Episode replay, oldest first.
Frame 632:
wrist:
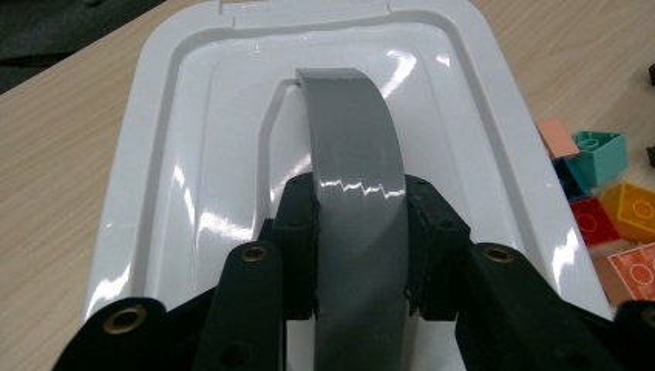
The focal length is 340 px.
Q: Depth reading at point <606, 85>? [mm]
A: 303
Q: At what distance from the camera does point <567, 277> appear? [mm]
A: 122
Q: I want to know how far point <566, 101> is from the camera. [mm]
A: 298
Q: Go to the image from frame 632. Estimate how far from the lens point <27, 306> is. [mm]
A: 237
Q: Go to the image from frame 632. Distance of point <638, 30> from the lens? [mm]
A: 329
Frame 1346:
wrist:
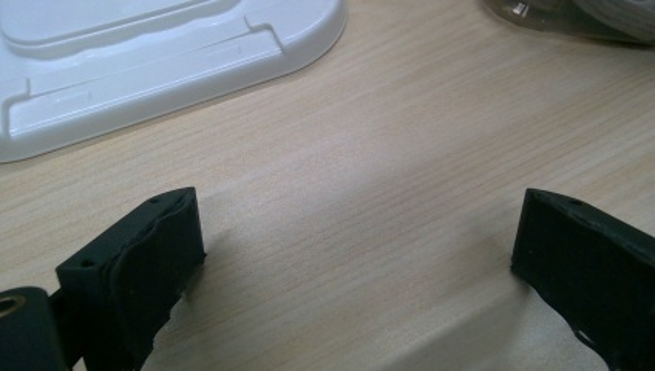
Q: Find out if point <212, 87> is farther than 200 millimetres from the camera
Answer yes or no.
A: no
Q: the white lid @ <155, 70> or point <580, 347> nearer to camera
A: point <580, 347>
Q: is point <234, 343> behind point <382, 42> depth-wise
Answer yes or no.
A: no
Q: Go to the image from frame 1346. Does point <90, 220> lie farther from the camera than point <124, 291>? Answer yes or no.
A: yes
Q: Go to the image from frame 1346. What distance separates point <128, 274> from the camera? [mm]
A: 61
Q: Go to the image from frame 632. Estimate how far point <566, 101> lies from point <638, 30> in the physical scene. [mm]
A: 125
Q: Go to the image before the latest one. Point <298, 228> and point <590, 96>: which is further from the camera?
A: point <590, 96>
